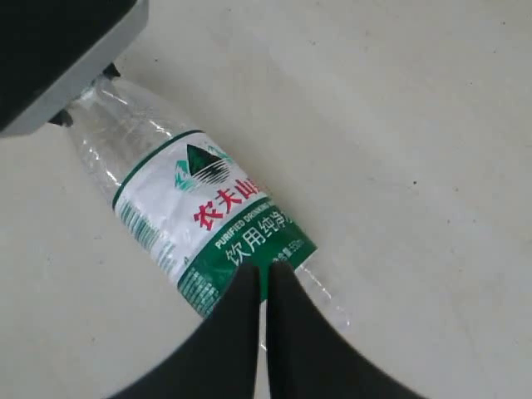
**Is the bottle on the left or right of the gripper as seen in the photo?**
left

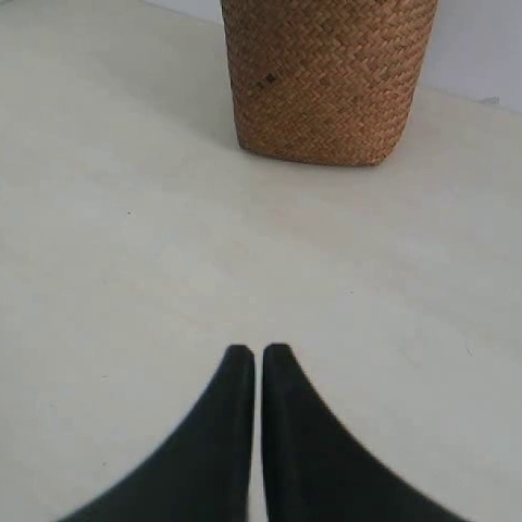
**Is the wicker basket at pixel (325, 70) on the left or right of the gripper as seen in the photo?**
right

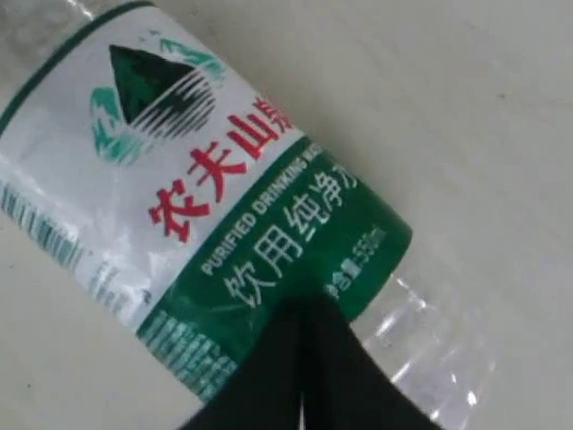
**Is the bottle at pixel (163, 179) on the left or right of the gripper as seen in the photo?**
left

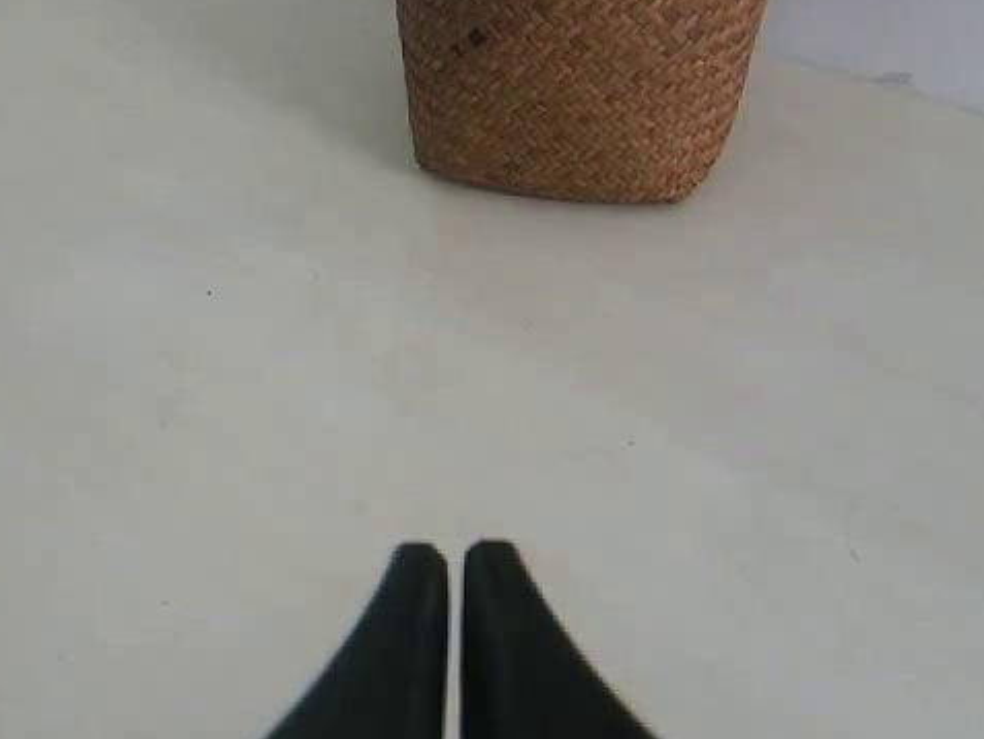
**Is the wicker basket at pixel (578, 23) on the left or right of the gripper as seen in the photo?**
right

